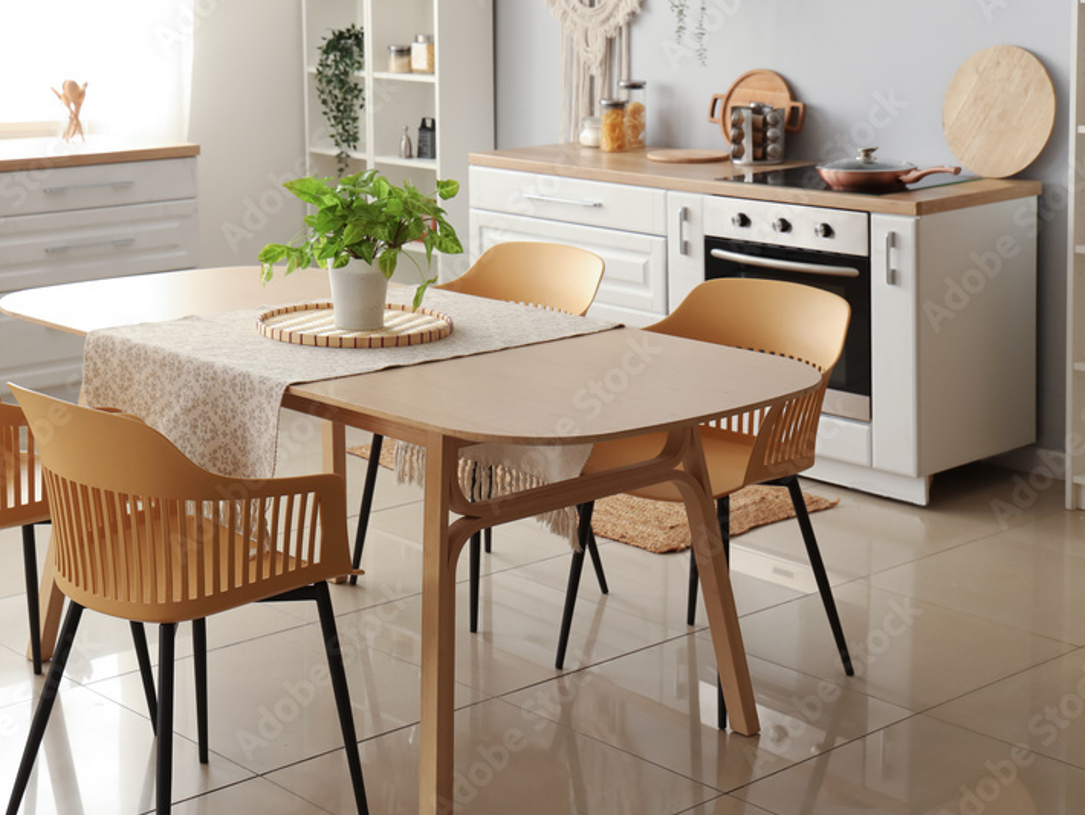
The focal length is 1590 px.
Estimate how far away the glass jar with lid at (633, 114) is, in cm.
550.0
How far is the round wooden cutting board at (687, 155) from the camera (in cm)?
523.4
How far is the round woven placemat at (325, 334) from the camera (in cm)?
319.5
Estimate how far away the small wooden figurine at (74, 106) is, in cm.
598.8
